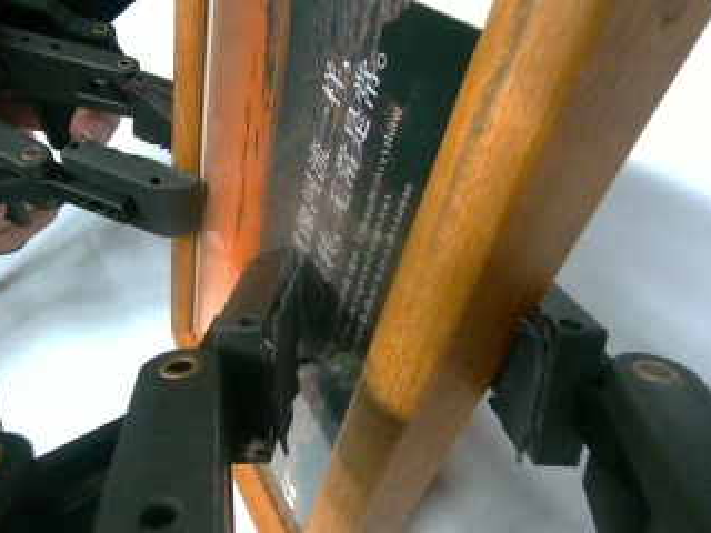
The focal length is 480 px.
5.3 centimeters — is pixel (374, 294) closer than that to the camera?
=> No.
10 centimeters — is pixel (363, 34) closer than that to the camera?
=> Yes.
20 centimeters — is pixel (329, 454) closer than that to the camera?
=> Yes.
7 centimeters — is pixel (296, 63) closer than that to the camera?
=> No.
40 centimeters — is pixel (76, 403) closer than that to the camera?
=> Yes.
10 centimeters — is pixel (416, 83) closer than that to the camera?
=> Yes.
